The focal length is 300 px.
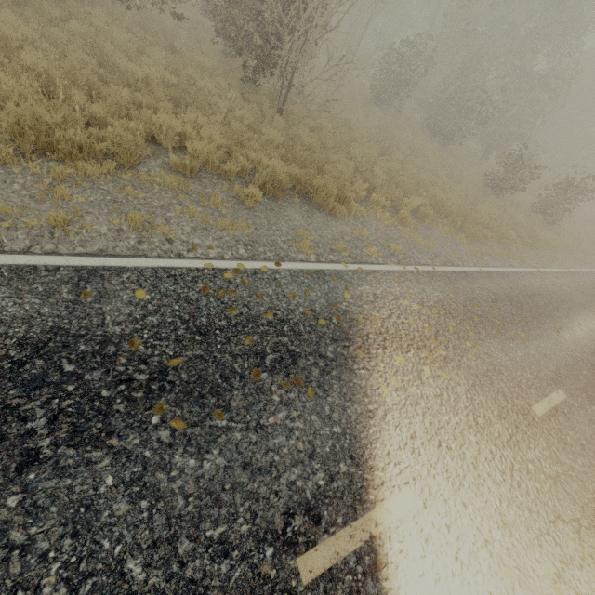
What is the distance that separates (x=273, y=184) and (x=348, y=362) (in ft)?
16.6

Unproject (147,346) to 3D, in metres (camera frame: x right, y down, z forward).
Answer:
(-1.58, 0.51, 3.14)

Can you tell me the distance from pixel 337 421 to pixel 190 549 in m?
1.83

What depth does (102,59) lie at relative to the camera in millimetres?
7453

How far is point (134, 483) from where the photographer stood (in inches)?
92.0

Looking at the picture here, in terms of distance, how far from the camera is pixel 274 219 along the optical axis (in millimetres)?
6289

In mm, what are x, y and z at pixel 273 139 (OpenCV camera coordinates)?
(-685, -4556, 8602)

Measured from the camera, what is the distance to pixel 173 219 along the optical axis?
4957 mm

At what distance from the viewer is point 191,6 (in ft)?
54.3

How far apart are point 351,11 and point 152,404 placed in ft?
97.9

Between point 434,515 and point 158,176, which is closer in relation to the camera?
point 434,515

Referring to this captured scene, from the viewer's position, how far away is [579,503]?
4223 millimetres

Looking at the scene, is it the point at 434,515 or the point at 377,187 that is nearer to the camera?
the point at 434,515

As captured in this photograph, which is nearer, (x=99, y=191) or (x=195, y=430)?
(x=195, y=430)

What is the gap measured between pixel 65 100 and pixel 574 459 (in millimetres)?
11469

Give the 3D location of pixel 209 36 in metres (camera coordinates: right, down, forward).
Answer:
(-4.05, -12.03, 13.72)

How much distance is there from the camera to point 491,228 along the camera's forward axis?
523 inches

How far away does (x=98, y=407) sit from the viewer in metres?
2.58

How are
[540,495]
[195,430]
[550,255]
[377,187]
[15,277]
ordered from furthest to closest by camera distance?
[550,255] → [377,187] → [540,495] → [15,277] → [195,430]

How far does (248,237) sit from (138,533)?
4.38 m

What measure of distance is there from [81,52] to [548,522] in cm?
1288

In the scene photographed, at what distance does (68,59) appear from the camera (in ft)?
19.9

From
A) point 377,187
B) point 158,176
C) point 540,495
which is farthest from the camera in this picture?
point 377,187
